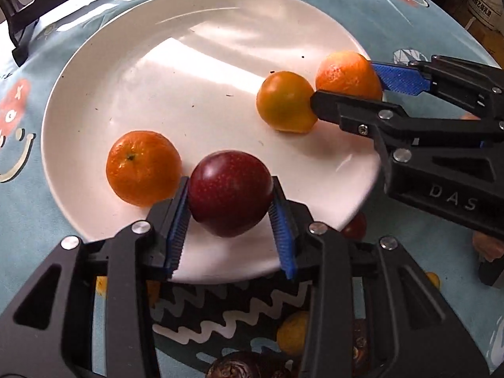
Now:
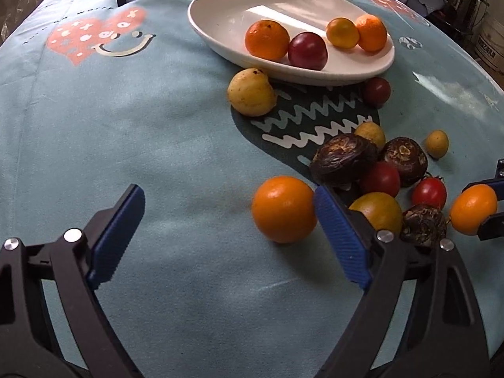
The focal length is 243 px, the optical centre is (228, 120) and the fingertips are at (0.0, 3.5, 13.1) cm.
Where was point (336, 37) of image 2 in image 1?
[276, 120]
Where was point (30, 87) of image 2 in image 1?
out of view
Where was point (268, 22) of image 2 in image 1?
[134, 149]
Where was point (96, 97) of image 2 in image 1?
out of view
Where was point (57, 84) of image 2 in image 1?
out of view
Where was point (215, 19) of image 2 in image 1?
[94, 97]
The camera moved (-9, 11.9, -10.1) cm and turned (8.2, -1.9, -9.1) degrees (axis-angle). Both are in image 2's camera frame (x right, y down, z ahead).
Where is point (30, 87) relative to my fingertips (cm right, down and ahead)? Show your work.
Same point in image 1: out of view, so can't triangulate
Depth ≈ 20.6 cm
Right of the camera ≈ -22.7 cm
Down from the camera ≈ -3.8 cm
From the fingertips = (right, down, depth) - fingertips = (-22.7, -3.8, 20.6) - (0.0, 3.5, 13.1) = (-22.7, -7.3, 7.5) cm
If I closed now, would that point be between the fingertips? no
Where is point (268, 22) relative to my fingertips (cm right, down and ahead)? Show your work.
Same point in image 1: (134, 149)
Lens distortion: small
With the camera's turn undone = (134, 149) rotated by (-8.2, 1.9, 9.1) degrees = (135, 169)
Parallax in y = 169 - 22 = 147 px
Pixels from centre = 169 - 120 = 49 px
Depth = (focal length × move down - pixels from centre × move ahead) / parallax = (243 × 11.9 - 49 × (-10.1)) / 147 = (2891.7 - (-494.9)) / 147 = 3386.6 / 147 = 23.0 cm
Right of the camera ≈ 4.1 cm
Down from the camera ≈ -9.9 cm
From the fingertips = (right, down, depth) - fingertips = (4.1, -9.9, 23.0) - (0.0, 3.5, 13.1) = (4.1, -13.4, 9.9) cm
If I closed now, would that point be between the fingertips? no
